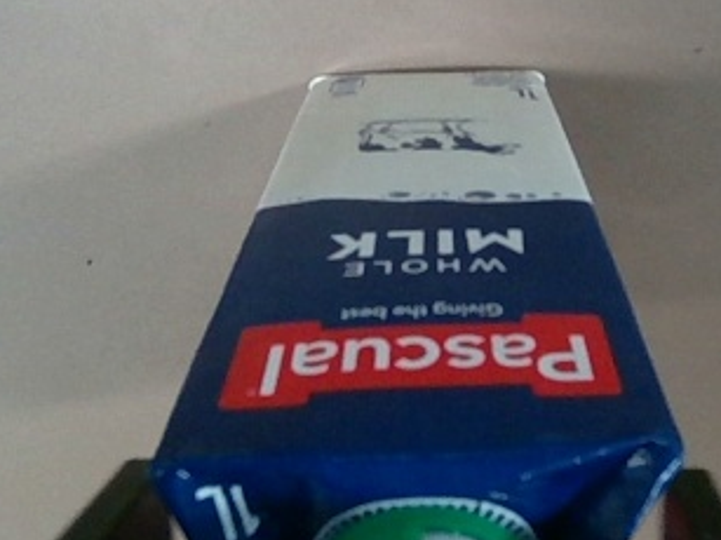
Distance of the spot at (480, 468) from the lens? Around 4.8 inches
Ranking the spot at (416, 193) and the spot at (113, 355) by distance from the camera, which comes out farther? The spot at (113, 355)
the depth at the spot at (689, 388)? Around 13.2 inches
Estimate depth: the spot at (5, 207). Around 12.6 inches
How far from the spot at (480, 468) is the spot at (689, 388)? Around 9.5 inches
What's the depth to the spot at (513, 158)? Around 8.5 inches
How far does the camera sit from the spot at (414, 189)? Around 7.9 inches
